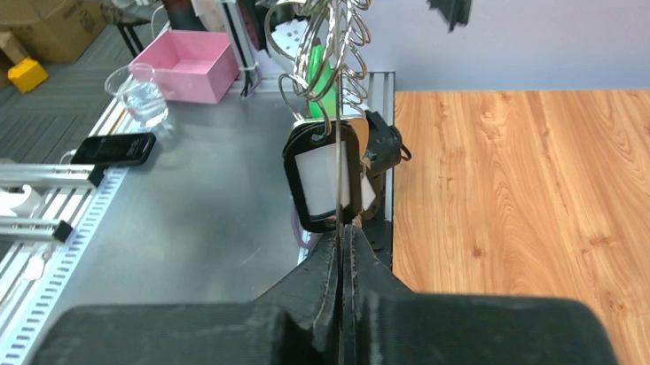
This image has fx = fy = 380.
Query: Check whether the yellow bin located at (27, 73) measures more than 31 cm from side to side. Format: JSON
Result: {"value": false}
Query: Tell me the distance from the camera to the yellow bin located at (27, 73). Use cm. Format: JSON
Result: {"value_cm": 227}
